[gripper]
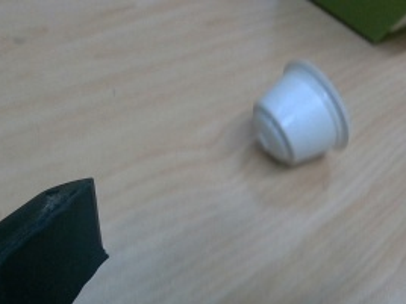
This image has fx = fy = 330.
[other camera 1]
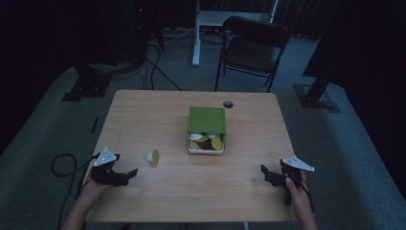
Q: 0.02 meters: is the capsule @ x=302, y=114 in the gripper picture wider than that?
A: yes
